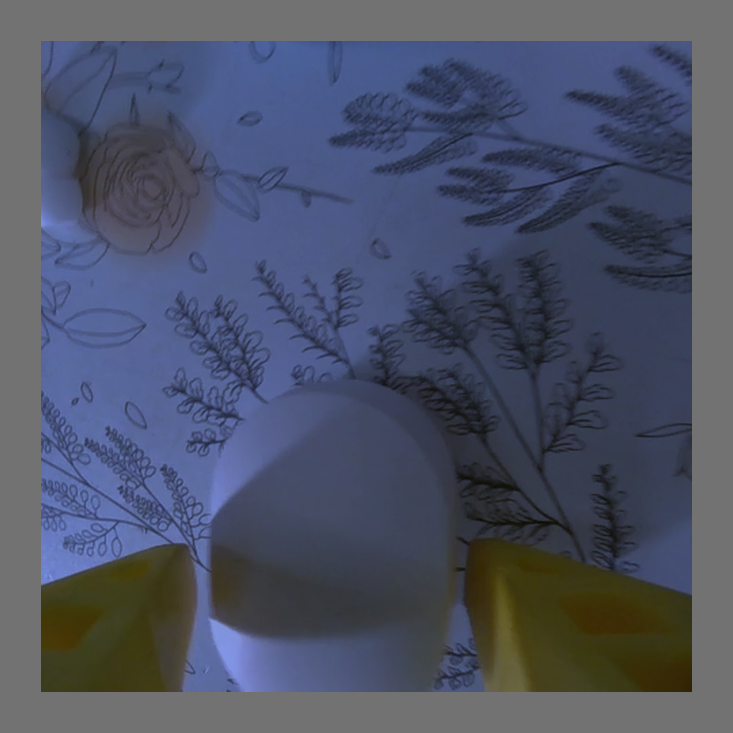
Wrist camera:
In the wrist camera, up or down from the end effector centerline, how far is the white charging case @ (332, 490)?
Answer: up: 1.8 centimeters
